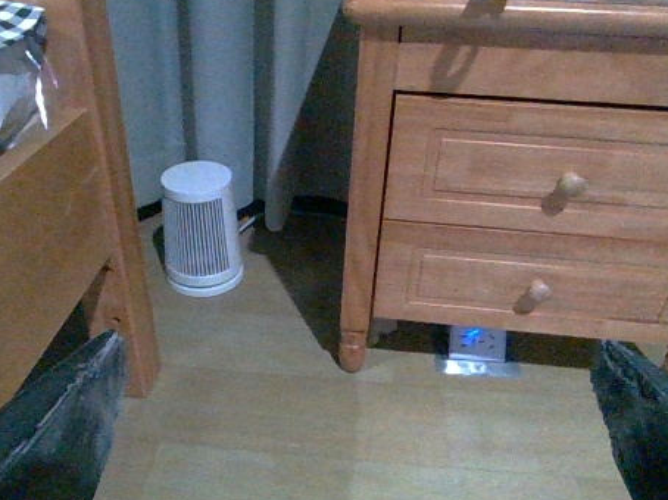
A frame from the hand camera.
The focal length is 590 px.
Does the nightstand at pixel (x=556, y=174) or the lit power strip at pixel (x=475, y=346) sit farther from the camera?
The lit power strip.

Please compare point (x=225, y=268) and point (x=281, y=487) and say which is nearer to the camera.
Point (x=281, y=487).

Of the two, point (x=581, y=278) and point (x=242, y=49), which one is farther back?
Point (x=242, y=49).

For this image, determine the depth of point (x=12, y=15).
441mm.

I'd like to know which is nearer the camera: point (x=603, y=353) or point (x=606, y=6).
Point (x=603, y=353).

